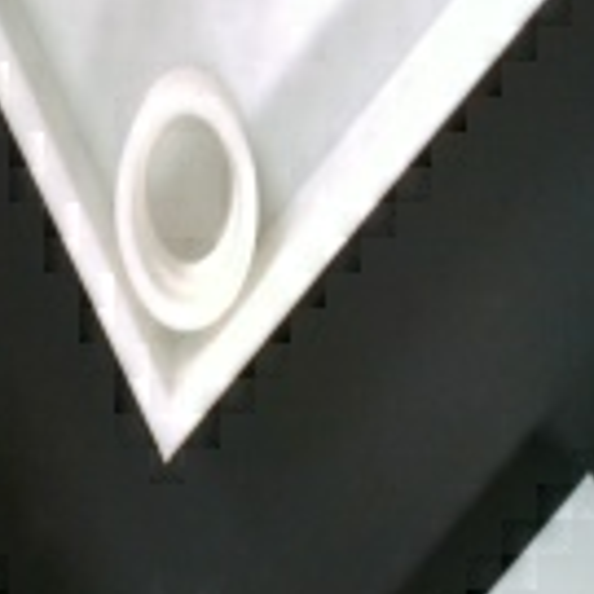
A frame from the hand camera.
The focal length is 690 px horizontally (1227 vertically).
The camera's distance to the round socket located at column 191, row 195 comes out to 175 millimetres.
The range from the camera to the point at column 499, row 332 is 198 millimetres.
In this image, the depth of the point at column 569, row 160 is roughly 193 millimetres.
Along the camera's viewing axis, the point at column 103, row 442 is 189 millimetres out.
The z-distance from the camera to the point at column 363, row 508 is 202 millimetres.
The distance separating the point at column 363, row 508 and the round socket located at column 191, row 195 is roughly 72 millimetres.
Measured from the camera, the point at column 398, row 63 is 178 millimetres away.
